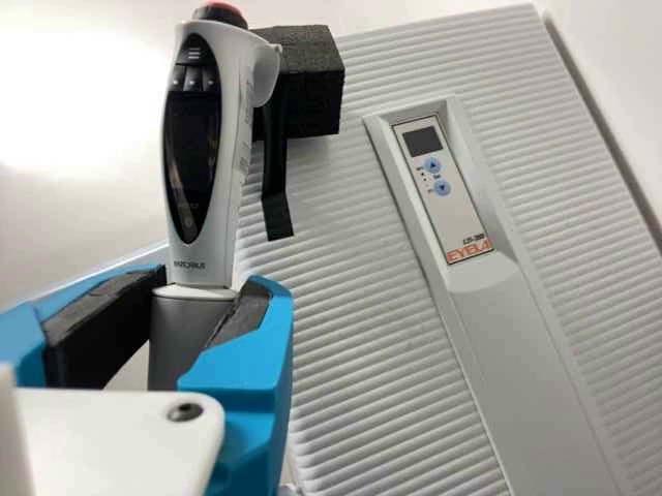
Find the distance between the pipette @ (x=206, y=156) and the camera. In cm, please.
about 12.3 cm
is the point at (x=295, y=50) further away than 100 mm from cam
yes
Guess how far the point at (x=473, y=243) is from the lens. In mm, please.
about 345 mm
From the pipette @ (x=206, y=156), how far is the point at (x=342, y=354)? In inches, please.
about 8.4 in
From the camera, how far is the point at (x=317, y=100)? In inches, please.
about 11.7 in
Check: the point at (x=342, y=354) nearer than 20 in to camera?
yes
